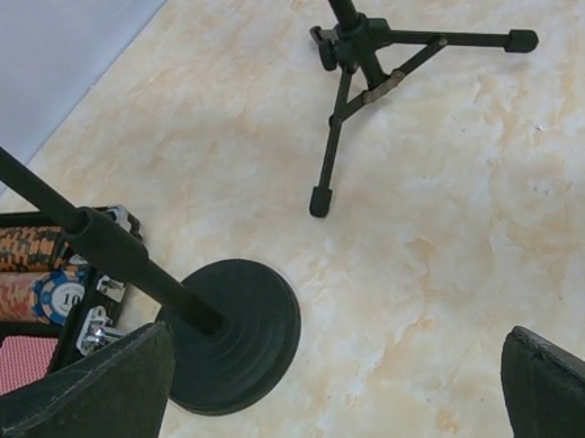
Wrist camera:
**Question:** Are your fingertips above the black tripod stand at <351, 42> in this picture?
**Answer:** No.

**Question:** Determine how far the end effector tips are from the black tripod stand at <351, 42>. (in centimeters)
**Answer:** Approximately 29.9 cm.

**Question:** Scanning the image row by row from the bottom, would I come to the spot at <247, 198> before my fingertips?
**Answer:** No.

